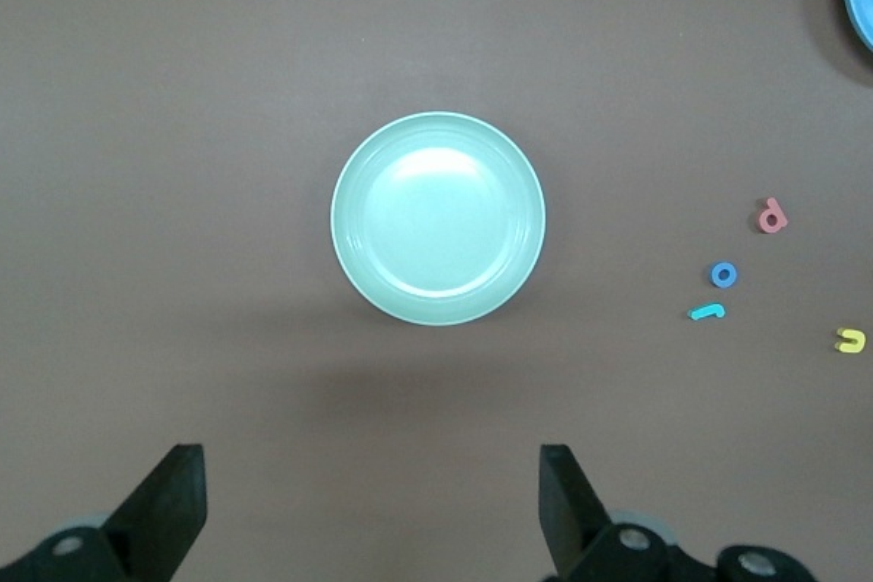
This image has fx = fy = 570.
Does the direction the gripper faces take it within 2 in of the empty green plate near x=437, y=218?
no
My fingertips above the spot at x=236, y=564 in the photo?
yes
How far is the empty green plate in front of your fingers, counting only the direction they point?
~15.1 in
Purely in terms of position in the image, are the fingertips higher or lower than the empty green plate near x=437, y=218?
lower
